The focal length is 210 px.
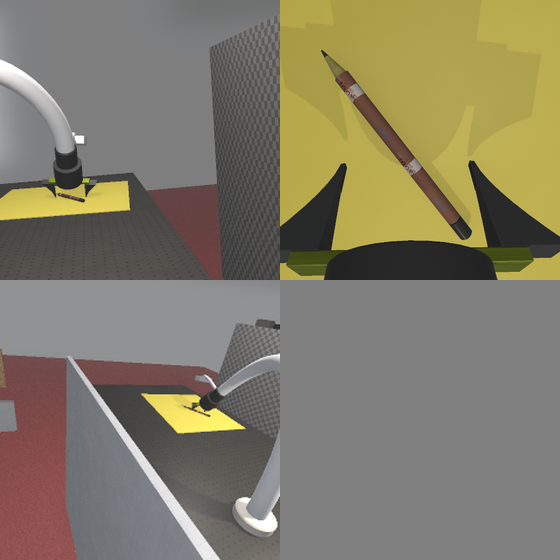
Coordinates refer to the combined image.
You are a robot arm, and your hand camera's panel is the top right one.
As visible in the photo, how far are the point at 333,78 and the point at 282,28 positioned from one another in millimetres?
43

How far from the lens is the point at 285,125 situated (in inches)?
5.45

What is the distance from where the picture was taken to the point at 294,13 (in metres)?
0.12

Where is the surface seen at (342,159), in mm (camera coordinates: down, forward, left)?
(13, 142, 53)

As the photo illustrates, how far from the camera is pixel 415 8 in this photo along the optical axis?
0.12m

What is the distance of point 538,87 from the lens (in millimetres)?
131

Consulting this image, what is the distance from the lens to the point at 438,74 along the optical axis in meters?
0.13

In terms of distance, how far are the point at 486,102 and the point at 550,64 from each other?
0.04 m

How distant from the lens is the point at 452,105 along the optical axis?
0.13 meters

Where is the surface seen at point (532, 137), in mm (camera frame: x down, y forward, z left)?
(-2, 137, -69)

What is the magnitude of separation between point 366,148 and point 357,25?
2.98 inches

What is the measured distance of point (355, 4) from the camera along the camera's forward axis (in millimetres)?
123

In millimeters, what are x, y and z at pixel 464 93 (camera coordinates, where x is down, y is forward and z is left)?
(-29, 132, -27)

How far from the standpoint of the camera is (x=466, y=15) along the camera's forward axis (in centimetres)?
12.4

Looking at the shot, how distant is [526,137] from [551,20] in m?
0.07

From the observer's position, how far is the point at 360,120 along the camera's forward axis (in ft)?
0.45

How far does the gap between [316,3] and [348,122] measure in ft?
0.24
